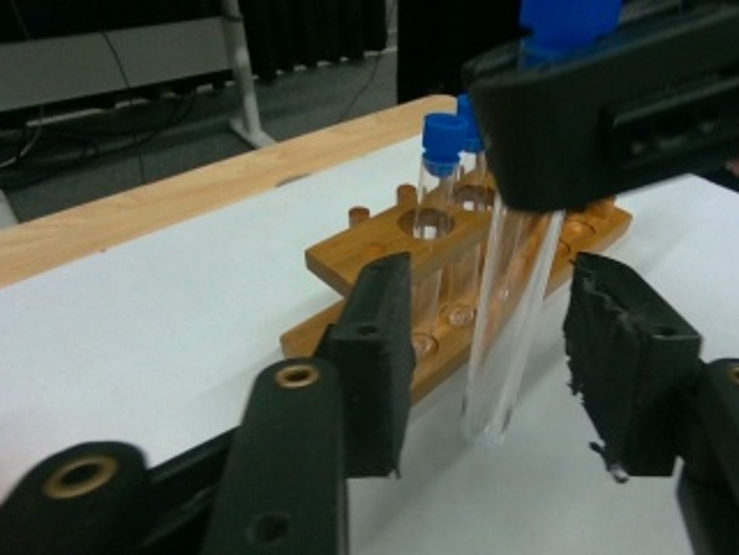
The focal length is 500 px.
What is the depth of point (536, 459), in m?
0.219
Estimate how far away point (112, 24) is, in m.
1.633
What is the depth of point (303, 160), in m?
0.446
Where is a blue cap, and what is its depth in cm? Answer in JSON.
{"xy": [573, 24], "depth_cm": 7.8}
